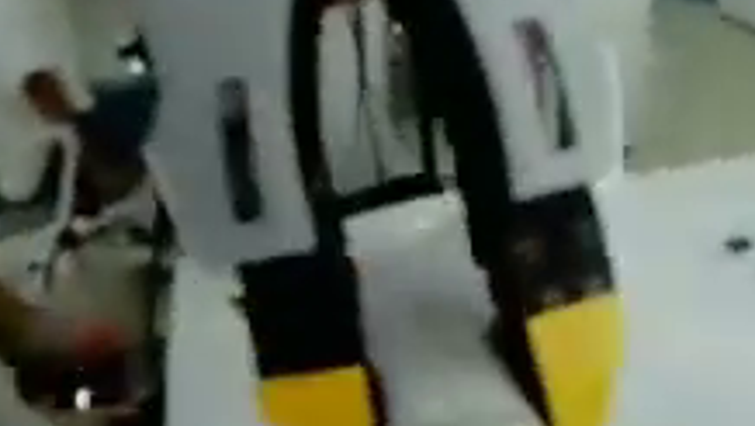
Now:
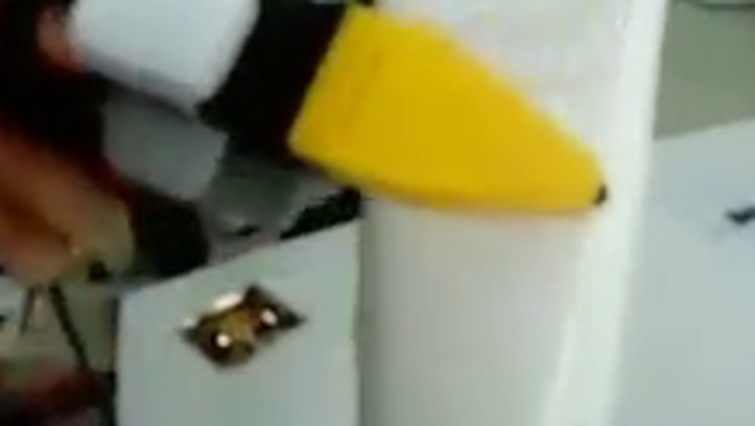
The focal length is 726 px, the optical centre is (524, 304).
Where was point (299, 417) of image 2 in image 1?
hidden
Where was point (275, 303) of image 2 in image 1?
hidden
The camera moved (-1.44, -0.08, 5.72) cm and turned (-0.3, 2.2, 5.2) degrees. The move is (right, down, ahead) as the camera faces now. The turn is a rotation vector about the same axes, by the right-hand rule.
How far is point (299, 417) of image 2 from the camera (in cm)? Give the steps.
In image 1: hidden, so can't triangulate
Estimated depth ≈ 34.9 cm
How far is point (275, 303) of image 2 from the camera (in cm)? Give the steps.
In image 1: hidden, so can't triangulate
Estimated depth ≈ 42.6 cm
